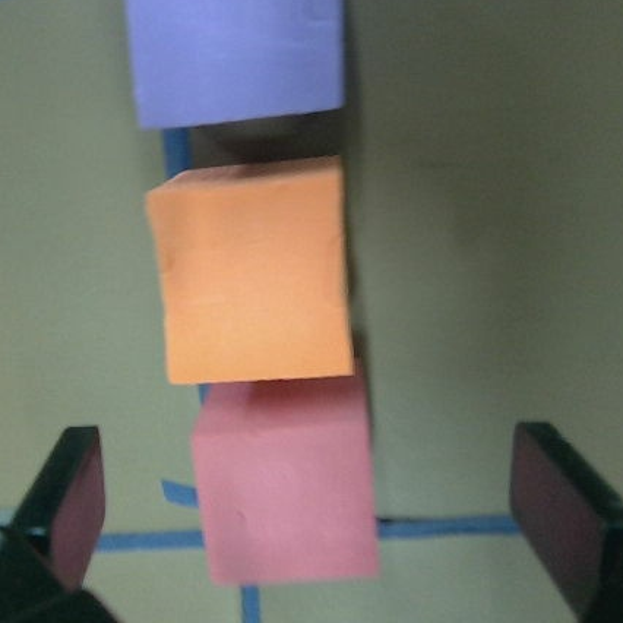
**Question:** I'd like the distance from the camera to the orange block near (250, 236). No need to be exact.
**Answer:** It's roughly 19 centimetres from the lens.

**Question:** my fingertips and the purple block near (234, 2), less than 6.9 centimetres apart?
**Answer:** no

**Question:** For a straight-on approach to the orange block near (250, 236), what lateral and vertical repositioning does the gripper need first? No need to be exact.
**Answer:** 1 centimetre left and 4 centimetres up to line up with the orange block near (250, 236).

